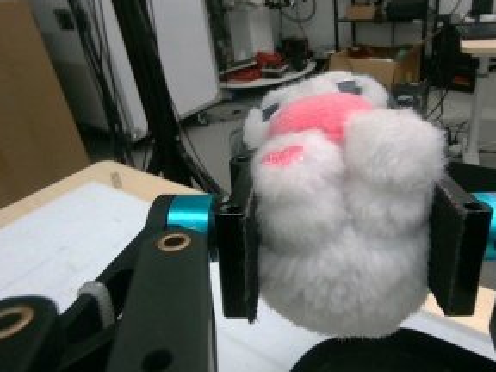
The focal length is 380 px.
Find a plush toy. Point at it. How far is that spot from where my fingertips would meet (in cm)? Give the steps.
Where the fingertips would meet: pixel (326, 186), depth ≈ 11.2 cm
Plush toy: pixel (348, 166), depth ≈ 8.2 cm
Forward = object depth - fingertip depth = 8.2 - 11.2 = -3.0 cm
Right of the fingertips ≈ 0.3 cm
Down from the fingertips ≈ -0.6 cm
Straight-line distance = sqrt(forward^2 + right^2 + down^2) = sqrt((-3.0)^2 + 0.3^2 + (-0.6)^2) = 3.1 cm
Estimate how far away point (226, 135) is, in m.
2.358
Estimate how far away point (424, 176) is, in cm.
8.1
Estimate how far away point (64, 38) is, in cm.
200.6
